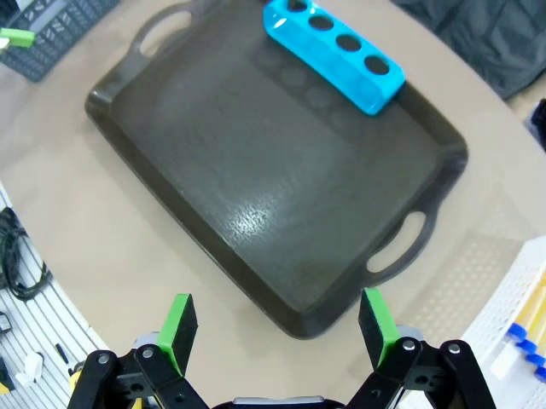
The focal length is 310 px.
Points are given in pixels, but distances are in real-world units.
The vector from the spot at pixel (485, 317) to the spot at pixel (217, 335) has a length of 30.6cm.
The spot at pixel (288, 124) and the spot at pixel (101, 301) are 30.1cm apart.
The distance of the spot at pixel (309, 239) from the spot at pixel (444, 146) is about 19.4cm.
